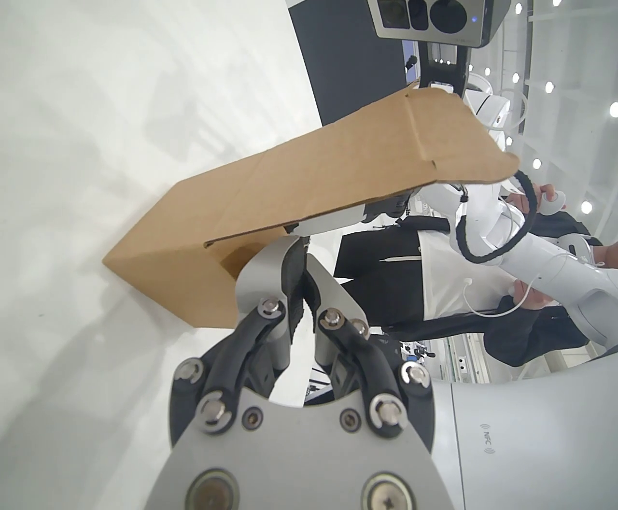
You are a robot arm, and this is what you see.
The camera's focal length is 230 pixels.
Prompt: Quick one: the spot at pixel (x=442, y=253) nearer the lens than the spot at pixel (x=85, y=128)? Return a boolean.
Response: False

Prompt: what depth is the spot at pixel (x=310, y=274) at
Give it in centimeters. Reply in plain English.
Response: Relative to the camera, the spot at pixel (x=310, y=274) sits at a depth of 11.6 cm.

Prompt: need distance the spot at pixel (x=442, y=253) to the spot at pixel (x=295, y=490)
Give it in centimeters. Reply in plain English.
Response: Going straight from the spot at pixel (x=442, y=253) to the spot at pixel (x=295, y=490) covers 79.9 cm.

Prompt: Can you tell how far the spot at pixel (x=452, y=330) is from the camera, in centimeters? Reply in plain English.
Response: The spot at pixel (x=452, y=330) sits 66.1 cm from the camera.

Prompt: Please compare the spot at pixel (x=460, y=487) and the spot at pixel (x=295, y=490) and say which is nearer to the camera. Reply in plain English.
Response: In this photo, of the spot at pixel (x=460, y=487) and the spot at pixel (x=295, y=490), the one closer to the camera is the spot at pixel (x=295, y=490).

